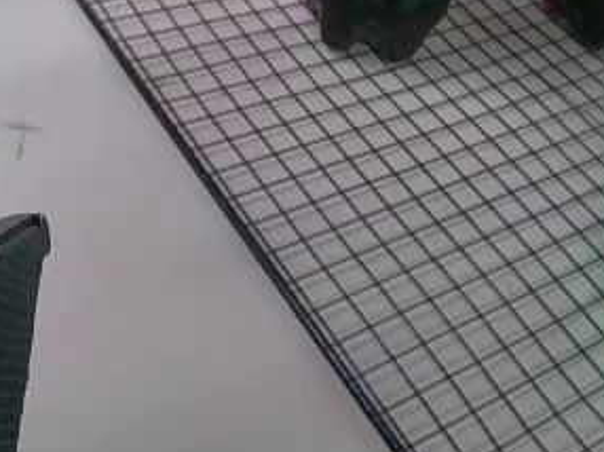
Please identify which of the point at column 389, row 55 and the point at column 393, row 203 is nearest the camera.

For the point at column 389, row 55 versus the point at column 393, row 203, closer to the camera is the point at column 393, row 203.

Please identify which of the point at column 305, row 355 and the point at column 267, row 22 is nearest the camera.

For the point at column 305, row 355 versus the point at column 267, row 22, closer to the camera is the point at column 305, row 355.

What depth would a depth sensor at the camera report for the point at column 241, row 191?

Measured from the camera, the point at column 241, row 191 is 11.5 inches away.

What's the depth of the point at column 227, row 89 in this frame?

The point at column 227, row 89 sits 12.7 inches from the camera.

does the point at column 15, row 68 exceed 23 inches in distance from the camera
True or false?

false

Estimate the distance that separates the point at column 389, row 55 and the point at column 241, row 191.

A string stretched from the point at column 389, row 55 to the point at column 241, row 191 would measure 4.0 inches.

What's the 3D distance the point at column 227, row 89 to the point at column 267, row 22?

distance from the point at column 227, row 89 to the point at column 267, row 22 is roughly 1.9 inches

